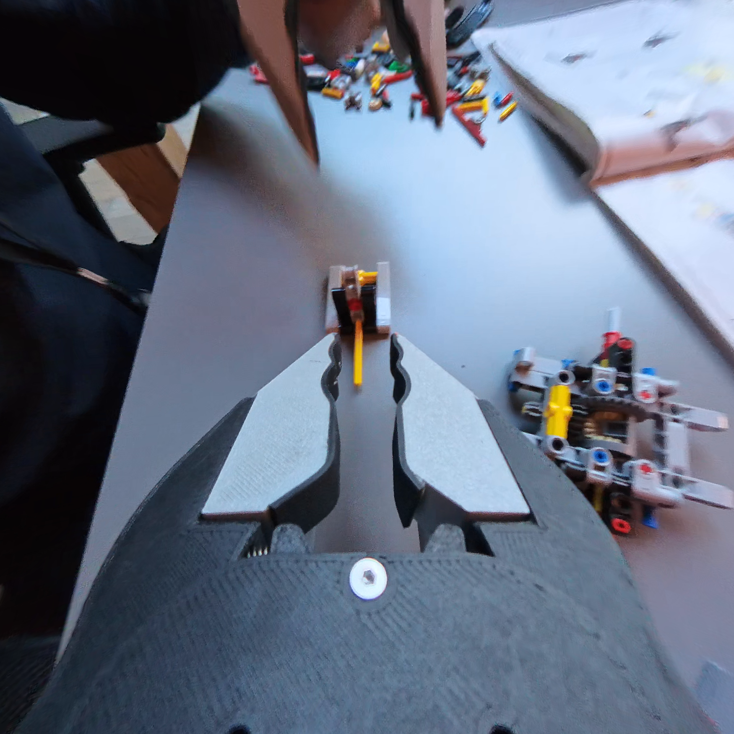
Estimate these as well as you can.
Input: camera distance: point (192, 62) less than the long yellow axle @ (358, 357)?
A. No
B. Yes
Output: A
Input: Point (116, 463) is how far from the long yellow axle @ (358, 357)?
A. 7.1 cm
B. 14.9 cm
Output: B
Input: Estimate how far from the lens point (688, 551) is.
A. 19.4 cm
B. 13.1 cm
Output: B
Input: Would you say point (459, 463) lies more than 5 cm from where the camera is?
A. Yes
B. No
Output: A
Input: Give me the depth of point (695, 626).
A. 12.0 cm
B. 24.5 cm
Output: A
